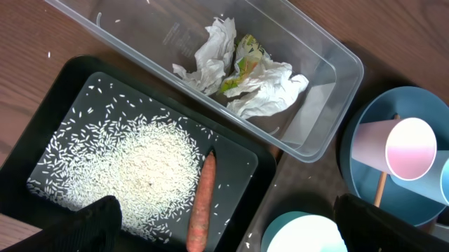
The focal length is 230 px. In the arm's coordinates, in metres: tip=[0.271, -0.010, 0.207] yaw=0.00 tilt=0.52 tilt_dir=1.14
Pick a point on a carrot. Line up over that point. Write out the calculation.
Carrot: pixel (198, 225)
Spot straight below the gripper: (187, 153)
Offset right in the picture ≈ 0.012 m
Offset up in the picture ≈ -0.088 m
Picture right, in the arm's axes = (cos(yaw), sin(yaw)) = (cos(0.00), sin(0.00)) = (1.000, 0.000)
Picture up, in the arm's axes = (-sin(yaw), cos(yaw)) = (0.000, 1.000)
Move = offset right × picture right + offset up × picture up = 0.012 × (1.000, 0.000) + (-0.088) × (0.000, 1.000) = (0.012, -0.088) m
Target = tip + move = (0.271, -0.010) + (0.012, -0.088) = (0.283, -0.098) m
Distance to move = √(0.012² + (-0.088)²) = 0.089 m
Lined up to begin with (within 0.02 m)? 0.089 ≥ 0.02, so no
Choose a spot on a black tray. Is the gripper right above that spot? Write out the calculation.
Black tray: pixel (27, 207)
Spot straight below the gripper: (187, 153)
Offset right in the picture ≈ -0.181 m
Offset up in the picture ≈ -0.058 m
Picture right, in the arm's axes = (cos(yaw), sin(yaw)) = (cos(0.00), sin(0.00)) = (1.000, 0.000)
Picture up, in the arm's axes = (-sin(yaw), cos(yaw)) = (0.000, 1.000)
Move = offset right × picture right + offset up × picture up = -0.181 × (1.000, 0.000) + (-0.058) × (0.000, 1.000) = (-0.181, -0.058) m
Target = tip + move = (0.271, -0.010) + (-0.181, -0.058) = (0.090, -0.068) m
Distance to move = √((-0.181)² + (-0.058)²) = 0.190 m
Lined up (within 0.02 m)? 0.190 ≥ 0.02, so no
